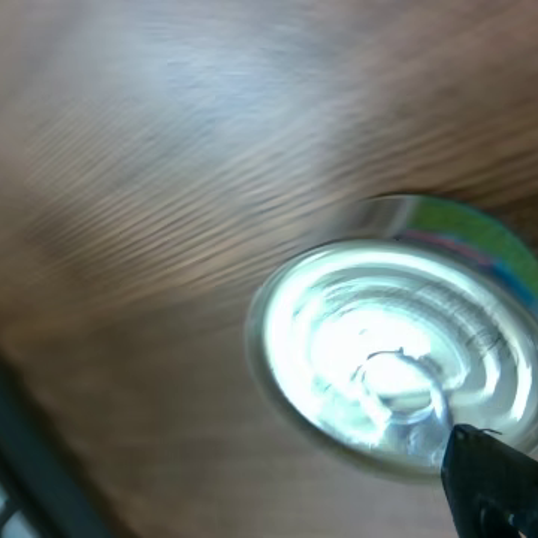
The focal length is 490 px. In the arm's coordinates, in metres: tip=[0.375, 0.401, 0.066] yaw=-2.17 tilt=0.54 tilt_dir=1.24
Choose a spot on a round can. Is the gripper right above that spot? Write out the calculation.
Round can: pixel (402, 326)
Going straight down, the gripper lands at: (295, 322)
Offset right in the picture ~ 0.025 m
Offset up in the picture ~ 0.009 m
Picture right, in the arm's axes = (cos(yaw), sin(yaw)) = (cos(-2.17), sin(-2.17)) = (-0.564, -0.826)
Picture up, in the arm's axes = (-sin(yaw), cos(yaw)) = (0.826, -0.564)
Move = offset right * picture right + offset up * picture up = 0.025 * (-0.564, -0.826) + 0.009 * (0.826, -0.564) = (-0.007, -0.026) m
Goal = tip + move = (0.375, 0.401) + (-0.007, -0.026) = (0.368, 0.375) m
Distance to move = sqrt((-0.007)**2 + (-0.026)**2) = 0.027 m
Lined up (within 0.02 m)? 0.027 >= 0.02, so no
